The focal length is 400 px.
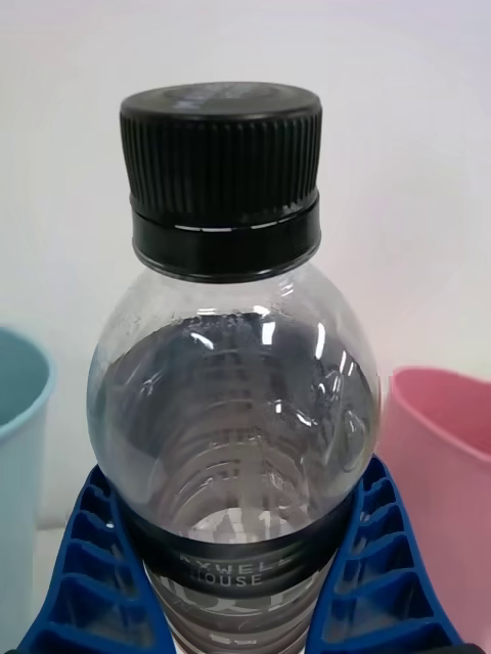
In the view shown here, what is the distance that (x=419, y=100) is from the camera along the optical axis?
1.162 ft

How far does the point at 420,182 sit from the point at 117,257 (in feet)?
0.968

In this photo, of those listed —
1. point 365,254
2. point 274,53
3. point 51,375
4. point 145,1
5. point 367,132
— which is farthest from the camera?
point 365,254

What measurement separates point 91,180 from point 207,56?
0.120 m

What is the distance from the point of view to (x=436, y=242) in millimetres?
428

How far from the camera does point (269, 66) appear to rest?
0.299 meters

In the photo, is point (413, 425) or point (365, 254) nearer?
point (413, 425)

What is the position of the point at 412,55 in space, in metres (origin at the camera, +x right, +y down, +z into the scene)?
(0.142, -0.230, 0.335)

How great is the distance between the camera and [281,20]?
0.290 metres

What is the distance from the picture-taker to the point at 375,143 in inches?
14.00

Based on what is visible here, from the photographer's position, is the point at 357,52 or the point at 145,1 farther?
the point at 357,52

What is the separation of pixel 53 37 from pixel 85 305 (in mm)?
180

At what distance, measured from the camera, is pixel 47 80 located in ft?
0.848

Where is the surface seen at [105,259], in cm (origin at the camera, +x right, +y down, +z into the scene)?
(-10.8, -5.5, 31.4)

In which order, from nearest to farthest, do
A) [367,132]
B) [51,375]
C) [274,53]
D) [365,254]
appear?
[51,375]
[274,53]
[367,132]
[365,254]

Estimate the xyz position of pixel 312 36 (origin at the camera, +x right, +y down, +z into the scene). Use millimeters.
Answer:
(52, -222, 301)

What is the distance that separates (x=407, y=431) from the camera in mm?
298

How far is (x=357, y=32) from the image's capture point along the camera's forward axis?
311mm

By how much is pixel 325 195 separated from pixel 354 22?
129mm

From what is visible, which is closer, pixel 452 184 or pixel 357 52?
pixel 357 52

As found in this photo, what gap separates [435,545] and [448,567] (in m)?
0.019

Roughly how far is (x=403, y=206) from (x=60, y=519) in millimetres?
457

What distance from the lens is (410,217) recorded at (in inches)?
15.86
